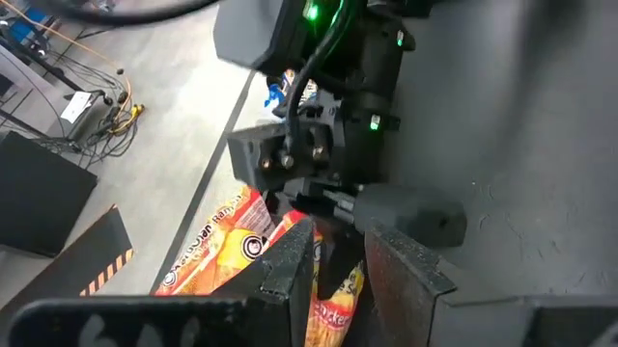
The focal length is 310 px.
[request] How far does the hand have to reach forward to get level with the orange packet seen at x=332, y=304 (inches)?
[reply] 3.7
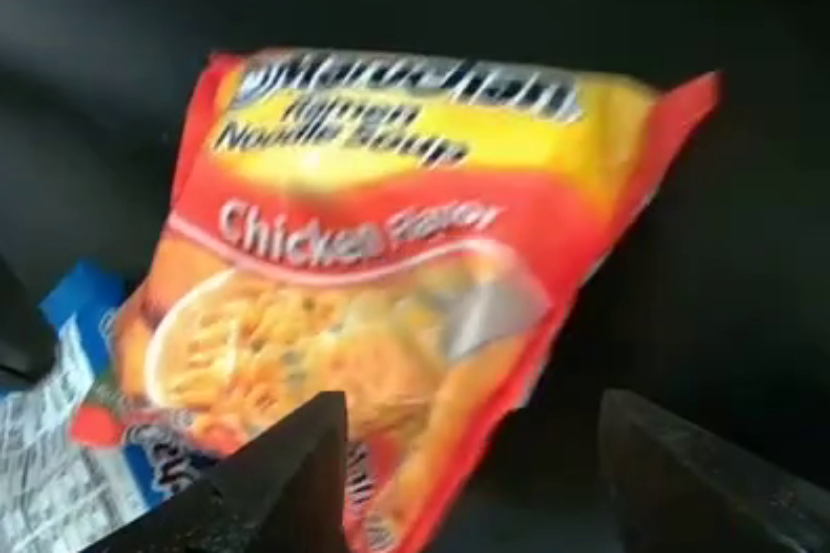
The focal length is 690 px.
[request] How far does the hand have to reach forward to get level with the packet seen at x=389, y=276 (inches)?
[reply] 1.5
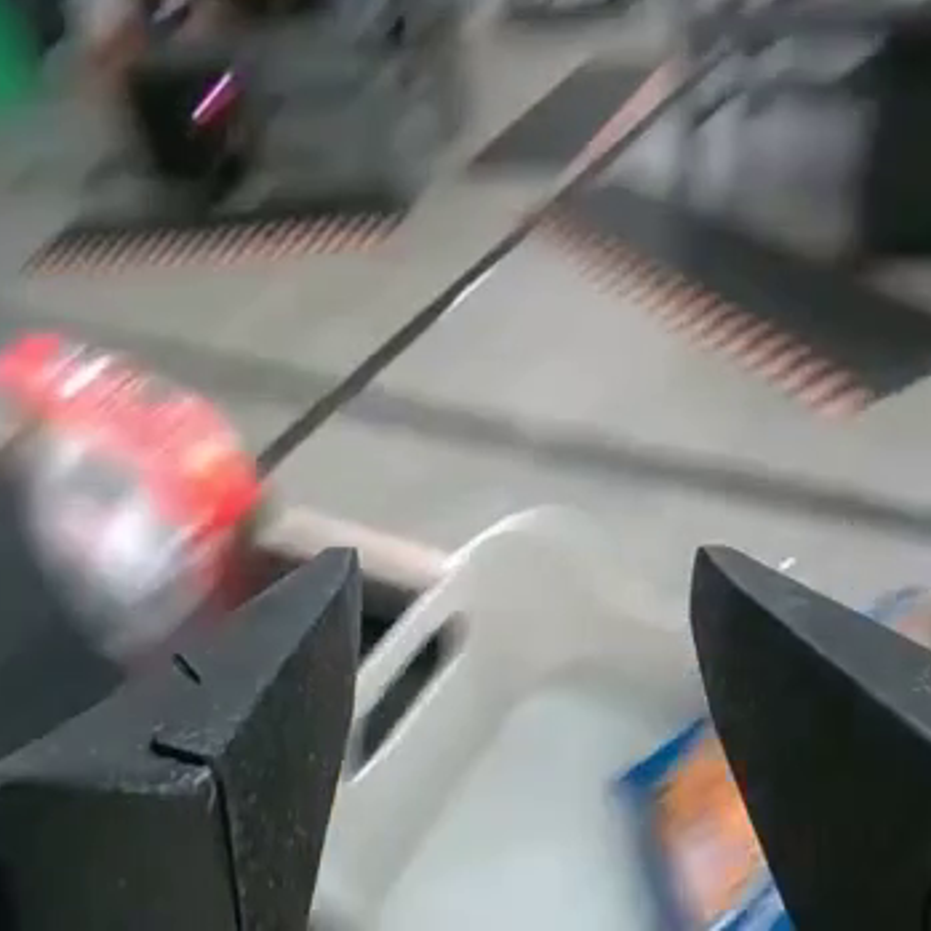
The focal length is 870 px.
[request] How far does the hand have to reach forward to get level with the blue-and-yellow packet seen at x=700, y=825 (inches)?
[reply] 4.0
